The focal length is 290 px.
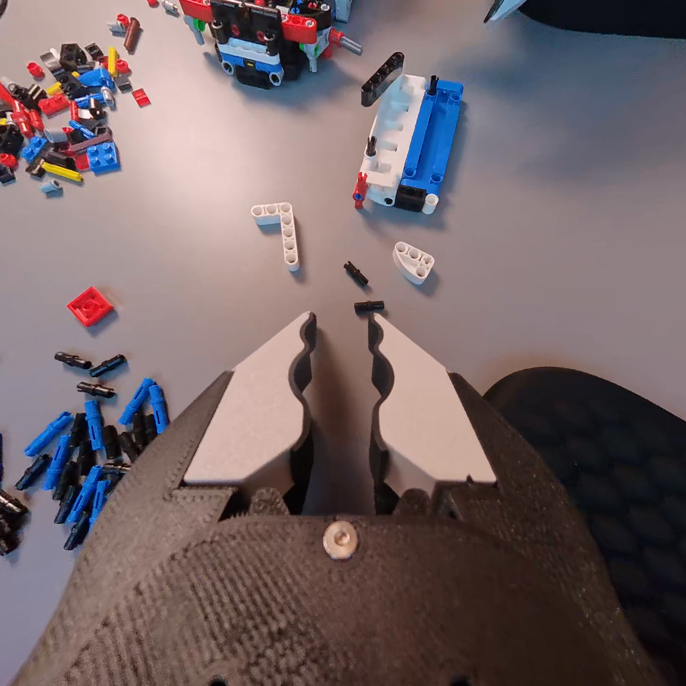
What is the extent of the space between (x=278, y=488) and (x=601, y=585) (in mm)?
63

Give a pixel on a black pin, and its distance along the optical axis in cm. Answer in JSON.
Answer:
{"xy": [368, 305], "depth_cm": 15.5}

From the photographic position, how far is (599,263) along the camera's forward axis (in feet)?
0.550

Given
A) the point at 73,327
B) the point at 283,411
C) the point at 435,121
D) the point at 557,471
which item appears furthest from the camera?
the point at 435,121

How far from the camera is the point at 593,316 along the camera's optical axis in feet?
0.526

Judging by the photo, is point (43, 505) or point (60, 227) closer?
point (43, 505)

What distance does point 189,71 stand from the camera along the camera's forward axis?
0.196 metres

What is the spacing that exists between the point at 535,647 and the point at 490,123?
0.250 metres

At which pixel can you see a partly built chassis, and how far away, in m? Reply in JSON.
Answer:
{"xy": [263, 40], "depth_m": 0.172}

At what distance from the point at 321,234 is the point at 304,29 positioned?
121mm

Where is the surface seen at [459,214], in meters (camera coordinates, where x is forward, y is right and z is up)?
(0.174, 0.070, 0.078)

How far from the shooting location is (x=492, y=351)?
15.5 centimetres

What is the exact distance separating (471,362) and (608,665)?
4.90 inches

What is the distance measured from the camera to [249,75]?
0.188 metres

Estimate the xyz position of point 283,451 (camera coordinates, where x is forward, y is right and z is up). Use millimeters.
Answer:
(69, -14, -26)

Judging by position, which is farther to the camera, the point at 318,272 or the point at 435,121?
the point at 435,121

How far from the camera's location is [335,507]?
0.448ft

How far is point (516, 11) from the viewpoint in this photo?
0.701ft

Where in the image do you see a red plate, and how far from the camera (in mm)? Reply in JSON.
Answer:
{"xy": [90, 306], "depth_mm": 154}

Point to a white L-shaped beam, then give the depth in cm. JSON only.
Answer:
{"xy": [284, 230], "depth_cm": 16.3}

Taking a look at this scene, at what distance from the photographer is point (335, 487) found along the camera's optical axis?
139mm
